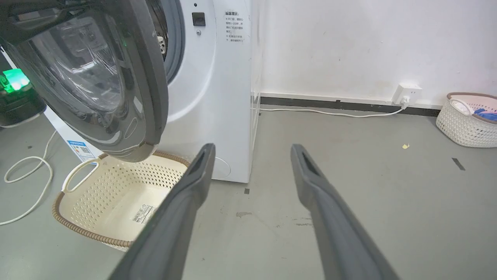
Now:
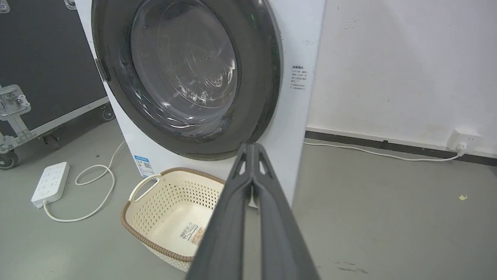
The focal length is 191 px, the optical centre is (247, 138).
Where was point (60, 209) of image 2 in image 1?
out of view
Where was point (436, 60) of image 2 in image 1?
[383, 15]
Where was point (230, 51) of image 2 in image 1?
out of view
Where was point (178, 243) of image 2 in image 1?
[130, 227]
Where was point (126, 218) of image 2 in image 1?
[60, 212]
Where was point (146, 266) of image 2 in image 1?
[97, 257]
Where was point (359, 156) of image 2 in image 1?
[314, 117]
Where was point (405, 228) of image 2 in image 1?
[356, 179]
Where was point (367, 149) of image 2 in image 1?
[322, 110]
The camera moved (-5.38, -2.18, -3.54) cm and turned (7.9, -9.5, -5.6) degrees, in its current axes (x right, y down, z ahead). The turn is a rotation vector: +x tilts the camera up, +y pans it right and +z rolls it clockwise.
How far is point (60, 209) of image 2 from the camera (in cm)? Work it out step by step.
Match in image 1: out of view, so can't triangulate
Depth by eye: about 69.7 cm
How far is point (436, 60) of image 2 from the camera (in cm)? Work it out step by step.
Match in image 1: (383, 15)
Lens distortion: too large to triangulate
Depth by eye: about 69.9 cm
